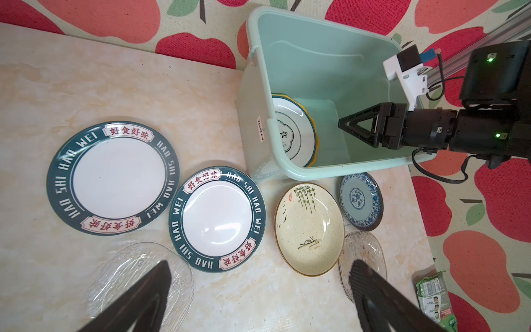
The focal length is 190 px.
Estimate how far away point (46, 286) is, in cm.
26.0
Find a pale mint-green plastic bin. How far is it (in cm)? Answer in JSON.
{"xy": [314, 60], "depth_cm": 39.0}
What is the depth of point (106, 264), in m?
0.29
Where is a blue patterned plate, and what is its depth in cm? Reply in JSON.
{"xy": [360, 194], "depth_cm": 50.5}
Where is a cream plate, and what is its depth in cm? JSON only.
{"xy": [308, 219], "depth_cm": 42.9}
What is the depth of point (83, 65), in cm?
34.9
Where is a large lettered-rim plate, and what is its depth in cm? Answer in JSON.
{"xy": [113, 178], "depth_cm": 32.0}
